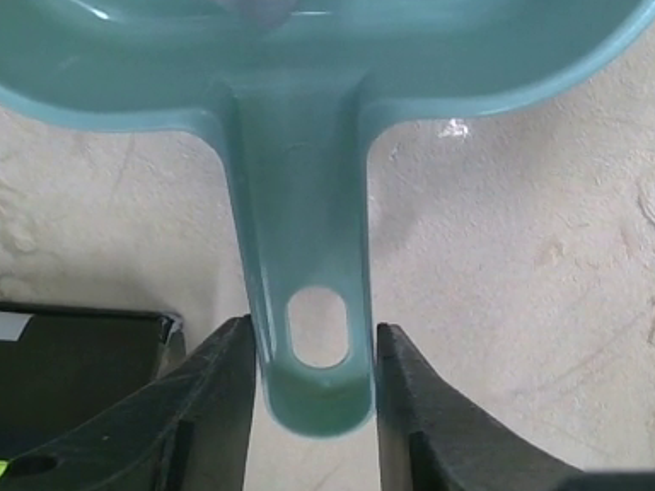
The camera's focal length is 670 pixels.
depth of the spot at (x=507, y=261)
(A) 53.5 centimetres
(B) 18.4 centimetres
(C) 31.3 centimetres
Answer:
(B) 18.4 centimetres
Tell me the distance between the camera and the spot at (x=261, y=415).
(A) 13.1 centimetres
(B) 23.6 centimetres
(C) 7.3 centimetres
Answer:
(B) 23.6 centimetres
What's the distance to the spot at (x=502, y=411) from the camera position?
(A) 40.4 centimetres
(B) 71.1 centimetres
(C) 13.0 centimetres
(D) 22.9 centimetres
Answer:
(D) 22.9 centimetres
For this image, determine the depth of the spot at (x=123, y=157).
(A) 16.7 centimetres
(B) 110.4 centimetres
(C) 31.3 centimetres
(D) 58.8 centimetres
Answer:
(A) 16.7 centimetres
I want to know how far the spot at (x=469, y=34) is from the camera.
(A) 12.8 centimetres
(B) 23.5 centimetres
Answer:
(A) 12.8 centimetres
The spot at (x=302, y=51) — depth?
(A) 24.3 centimetres
(B) 12.9 centimetres
Answer:
(B) 12.9 centimetres
